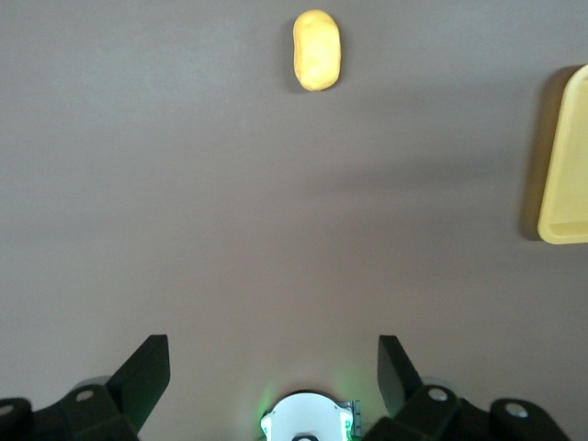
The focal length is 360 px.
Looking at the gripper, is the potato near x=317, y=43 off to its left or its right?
Right.
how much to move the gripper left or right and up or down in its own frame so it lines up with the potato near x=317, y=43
Right: 34 millimetres, up: 255 millimetres.
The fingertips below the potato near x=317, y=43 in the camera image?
Yes.
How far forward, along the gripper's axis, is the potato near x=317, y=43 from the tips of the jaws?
Approximately 284 millimetres.
